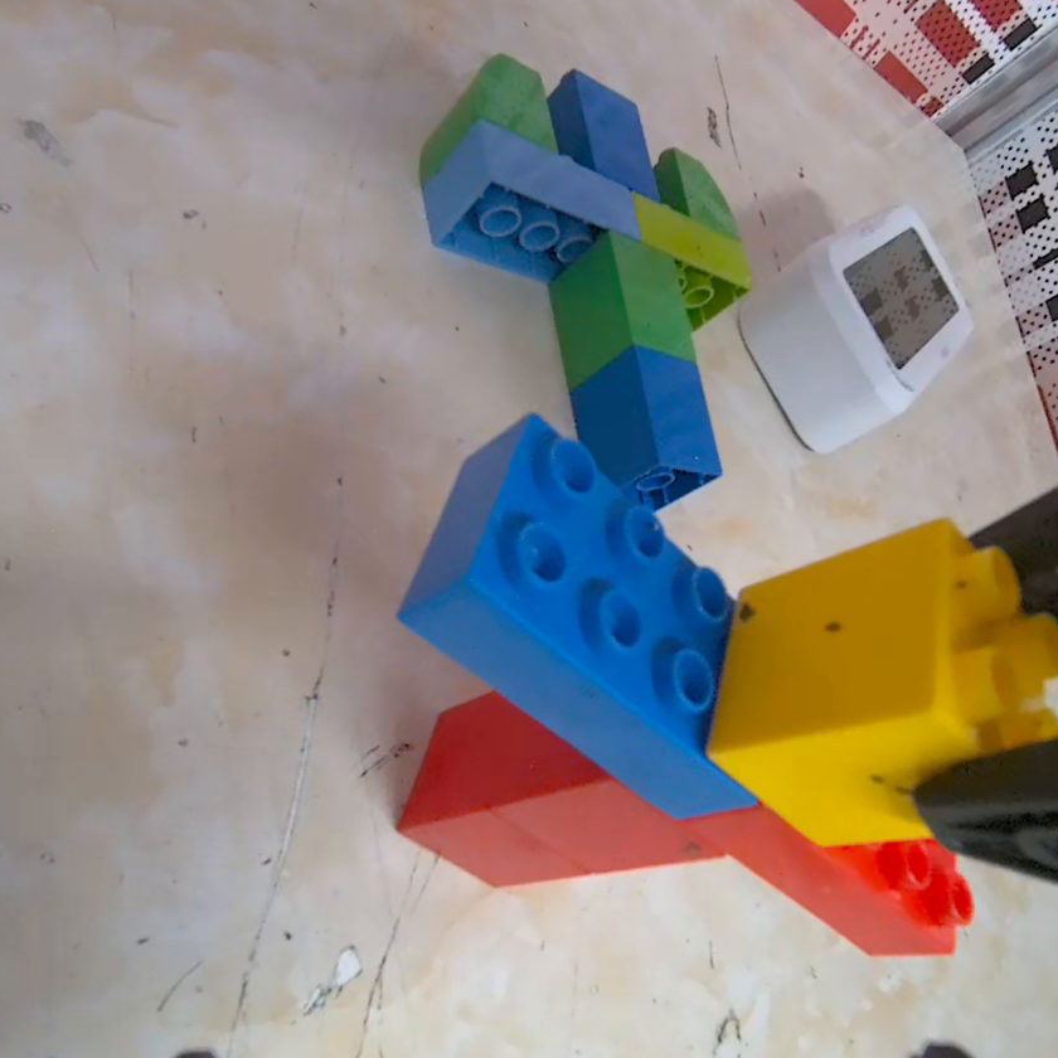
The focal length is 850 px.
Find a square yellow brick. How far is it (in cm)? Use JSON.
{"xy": [891, 664], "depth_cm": 11.7}
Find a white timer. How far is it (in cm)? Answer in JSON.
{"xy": [857, 323], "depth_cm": 34.6}
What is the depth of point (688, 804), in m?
0.14
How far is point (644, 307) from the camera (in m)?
0.28
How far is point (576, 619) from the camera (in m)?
0.12
